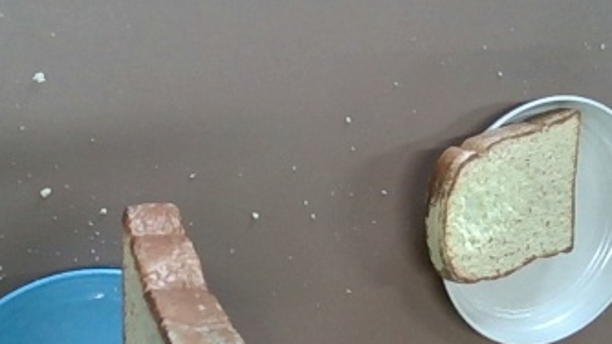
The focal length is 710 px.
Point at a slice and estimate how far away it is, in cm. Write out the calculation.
Position in the image: (501, 204)
Edges: (503, 127), (503, 275)
Size in the image = 275 - 127 = 148 px
Physical size: about 10.9 cm
Depth = focal length * physical size / size in the image = 710 * 10.9 / 148 = 52.3 cm
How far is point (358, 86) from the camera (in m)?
0.48
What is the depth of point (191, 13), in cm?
43.6
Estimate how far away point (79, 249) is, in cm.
44.6
